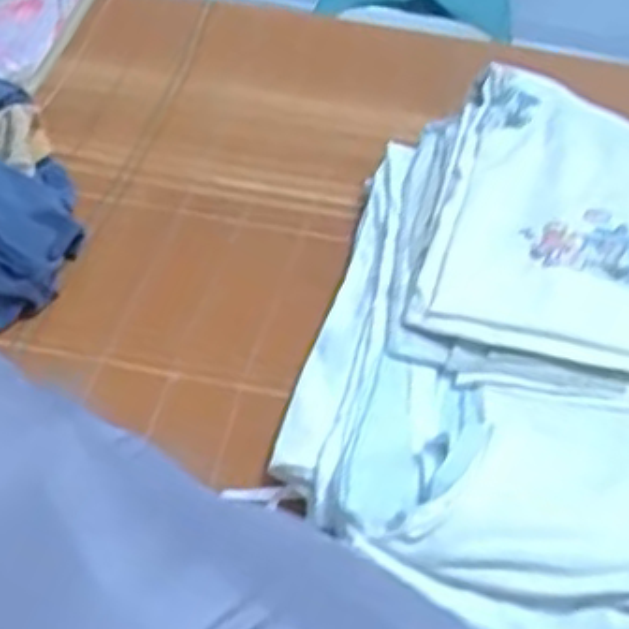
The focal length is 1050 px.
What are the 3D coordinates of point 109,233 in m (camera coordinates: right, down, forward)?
(-0.172, -0.069, 0.873)

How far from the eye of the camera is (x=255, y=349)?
798 mm

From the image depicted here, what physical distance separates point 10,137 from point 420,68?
1.374 ft

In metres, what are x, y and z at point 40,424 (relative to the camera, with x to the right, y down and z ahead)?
(-0.146, 0.058, 0.554)

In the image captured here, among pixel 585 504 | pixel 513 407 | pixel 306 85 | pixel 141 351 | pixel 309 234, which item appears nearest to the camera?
pixel 585 504

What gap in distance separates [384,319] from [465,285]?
0.063 m

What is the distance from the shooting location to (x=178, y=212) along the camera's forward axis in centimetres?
89.9

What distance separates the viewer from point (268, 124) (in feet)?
3.349

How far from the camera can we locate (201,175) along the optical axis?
93.4cm

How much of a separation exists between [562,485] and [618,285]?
174 millimetres

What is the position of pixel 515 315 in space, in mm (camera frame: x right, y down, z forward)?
(139, 0, 742)

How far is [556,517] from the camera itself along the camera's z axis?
2.022 ft

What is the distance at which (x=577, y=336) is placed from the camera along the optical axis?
0.729 meters

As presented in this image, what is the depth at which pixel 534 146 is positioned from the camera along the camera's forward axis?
0.850 metres

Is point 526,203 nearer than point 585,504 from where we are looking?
No

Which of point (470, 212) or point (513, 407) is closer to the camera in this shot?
point (513, 407)

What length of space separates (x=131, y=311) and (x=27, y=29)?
400mm

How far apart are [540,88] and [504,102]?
1.18 inches

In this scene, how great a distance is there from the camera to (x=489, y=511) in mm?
611

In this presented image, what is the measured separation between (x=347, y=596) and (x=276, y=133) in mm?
578

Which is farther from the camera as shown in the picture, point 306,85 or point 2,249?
point 306,85

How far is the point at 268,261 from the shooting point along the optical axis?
874 millimetres

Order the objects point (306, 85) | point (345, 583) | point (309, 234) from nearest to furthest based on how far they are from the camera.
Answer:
point (345, 583)
point (309, 234)
point (306, 85)
